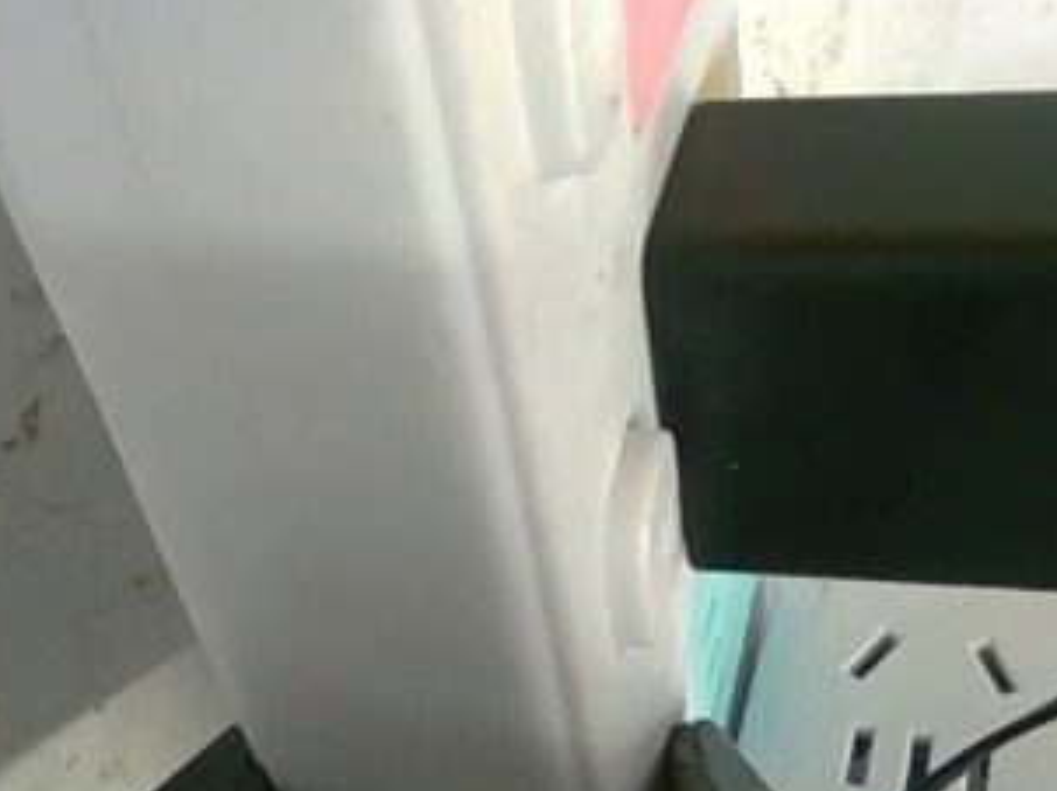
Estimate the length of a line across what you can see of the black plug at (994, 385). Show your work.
Real size ≈ 4.0 cm
Endpoints: (994, 92), (994, 586)
Size in pixels = 586 - 92 = 494 px
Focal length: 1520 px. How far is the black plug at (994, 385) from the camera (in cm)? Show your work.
Depth = focal length · real size / size in pixels = 1520 · 4.0 / 494 = 12.3 cm
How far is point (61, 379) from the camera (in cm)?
13.7
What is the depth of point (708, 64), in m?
0.13
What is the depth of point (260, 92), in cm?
7.8
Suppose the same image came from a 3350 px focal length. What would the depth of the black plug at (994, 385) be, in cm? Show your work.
Depth = focal length · real size / size in pixels = 3350 · 4.0 / 494 = 27.1 cm
